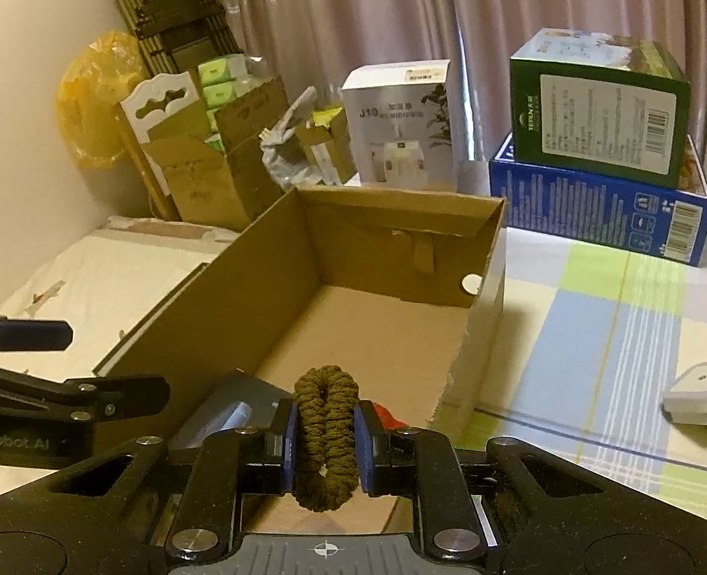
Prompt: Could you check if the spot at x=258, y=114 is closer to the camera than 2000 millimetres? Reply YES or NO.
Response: YES

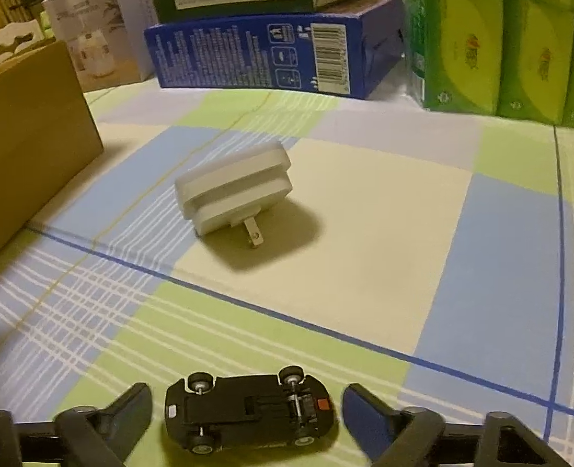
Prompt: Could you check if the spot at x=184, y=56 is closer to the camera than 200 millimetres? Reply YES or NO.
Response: NO

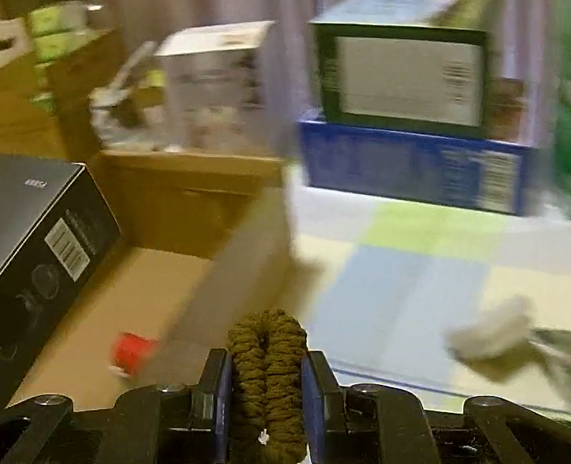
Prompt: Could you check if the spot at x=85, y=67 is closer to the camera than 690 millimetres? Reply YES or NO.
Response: NO

